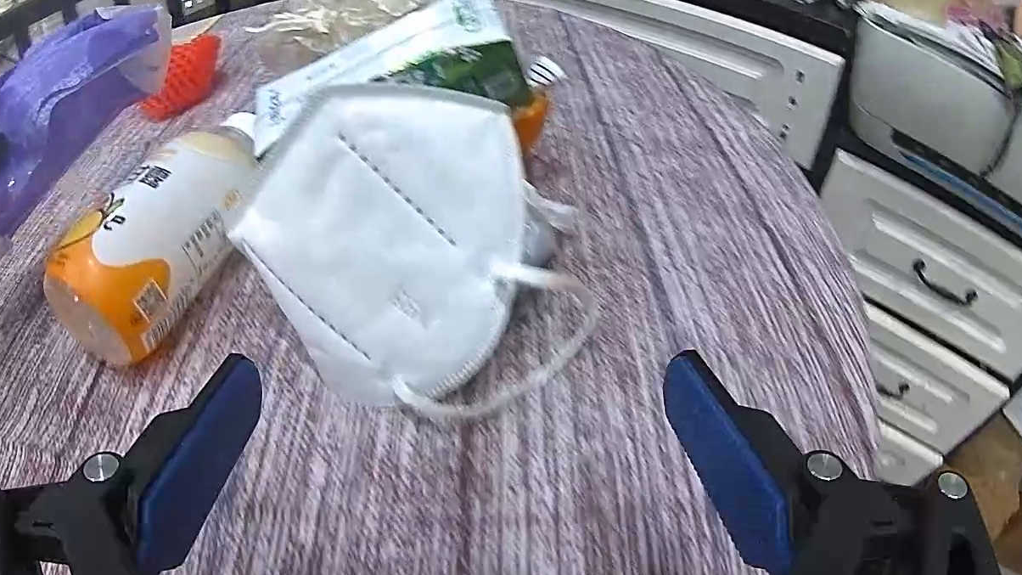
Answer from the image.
**Question:** I'd like to know the width of the white face mask.
(A) 9.7 centimeters (B) 43.7 centimeters (C) 4.6 centimeters (D) 20.6 centimeters
**Answer:** (A)

